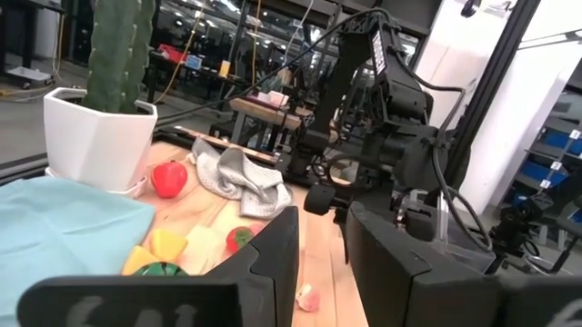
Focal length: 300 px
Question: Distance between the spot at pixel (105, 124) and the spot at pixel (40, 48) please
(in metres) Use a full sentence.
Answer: From the spot at pixel (105, 124) to the spot at pixel (40, 48) it is 4.78 metres.

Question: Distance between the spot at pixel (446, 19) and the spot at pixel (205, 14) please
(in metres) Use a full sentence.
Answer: From the spot at pixel (446, 19) to the spot at pixel (205, 14) it is 3.56 metres.

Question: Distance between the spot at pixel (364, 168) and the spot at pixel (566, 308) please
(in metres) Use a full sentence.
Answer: From the spot at pixel (364, 168) to the spot at pixel (566, 308) it is 0.41 metres.

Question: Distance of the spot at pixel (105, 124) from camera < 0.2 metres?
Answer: no

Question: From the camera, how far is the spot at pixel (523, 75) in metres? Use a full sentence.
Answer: The range from the camera to the spot at pixel (523, 75) is 3.88 metres.

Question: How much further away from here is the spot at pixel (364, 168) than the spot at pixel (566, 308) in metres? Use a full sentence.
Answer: Seen from the camera, the spot at pixel (364, 168) lies further off than the spot at pixel (566, 308) by about 0.40 metres.

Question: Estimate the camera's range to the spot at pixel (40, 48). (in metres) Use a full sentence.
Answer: Relative to the camera, the spot at pixel (40, 48) sits at a depth of 3.76 metres.

